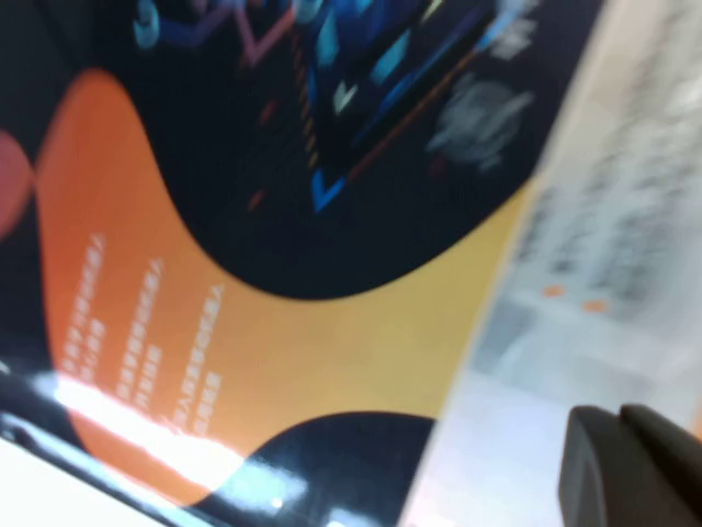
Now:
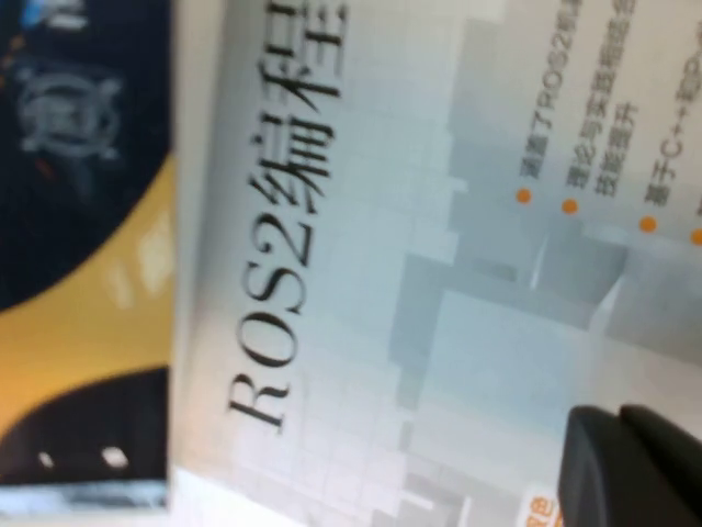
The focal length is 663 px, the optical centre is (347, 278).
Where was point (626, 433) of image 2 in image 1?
on the gripper
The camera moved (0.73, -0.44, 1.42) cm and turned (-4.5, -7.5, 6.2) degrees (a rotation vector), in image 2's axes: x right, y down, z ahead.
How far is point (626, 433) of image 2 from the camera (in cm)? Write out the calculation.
Same point in image 1: it moves with the camera, so can't triangulate
Estimated depth ≈ 10.3 cm
